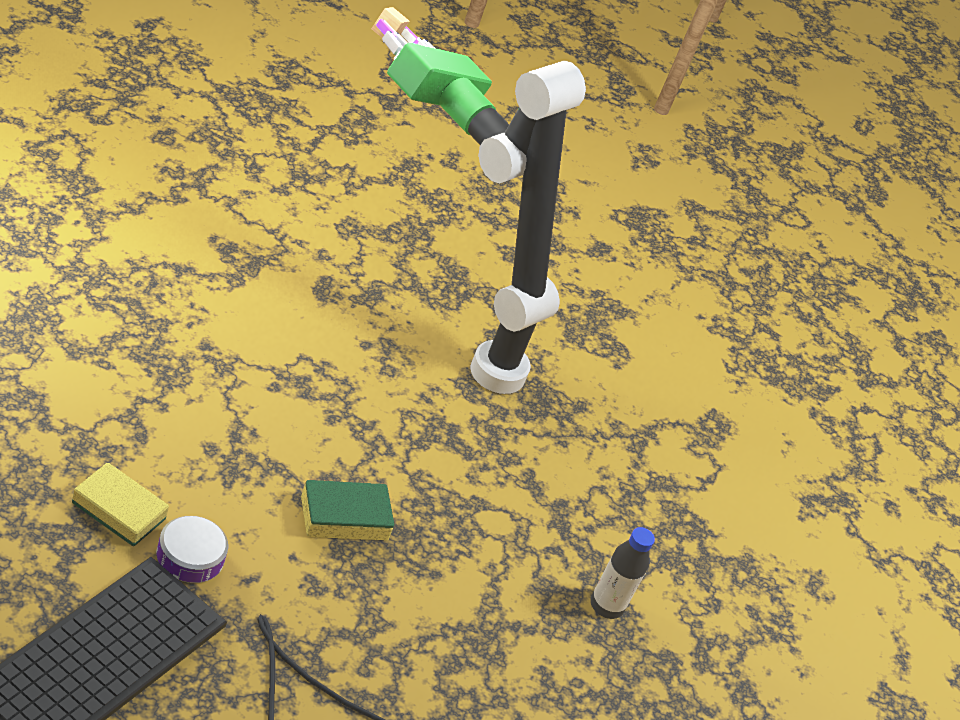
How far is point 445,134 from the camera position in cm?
307.9

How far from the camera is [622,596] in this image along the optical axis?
2387 millimetres

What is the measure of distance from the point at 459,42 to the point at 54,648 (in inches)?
60.67

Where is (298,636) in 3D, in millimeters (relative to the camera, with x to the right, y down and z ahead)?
(-223, 340, 2255)

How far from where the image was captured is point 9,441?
7.691 feet

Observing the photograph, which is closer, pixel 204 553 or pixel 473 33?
pixel 204 553

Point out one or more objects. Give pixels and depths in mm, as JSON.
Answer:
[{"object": "sponge", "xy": [347, 510], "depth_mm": 2379}, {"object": "can", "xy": [192, 549], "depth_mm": 2259}]

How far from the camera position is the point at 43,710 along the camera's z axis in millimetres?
2061

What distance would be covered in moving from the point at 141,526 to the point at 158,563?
0.173 feet

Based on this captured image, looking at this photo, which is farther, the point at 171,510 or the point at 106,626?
the point at 171,510

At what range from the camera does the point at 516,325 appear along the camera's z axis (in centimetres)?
257.4

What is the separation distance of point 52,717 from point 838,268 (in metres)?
1.624

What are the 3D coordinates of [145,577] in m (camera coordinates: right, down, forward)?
(-0.407, 0.264, 2.231)

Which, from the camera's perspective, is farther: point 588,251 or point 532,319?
point 588,251

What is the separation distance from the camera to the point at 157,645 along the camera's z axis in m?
2.167

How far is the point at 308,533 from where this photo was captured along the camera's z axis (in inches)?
93.16

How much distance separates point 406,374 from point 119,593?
0.604 meters

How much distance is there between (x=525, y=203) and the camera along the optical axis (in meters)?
2.495
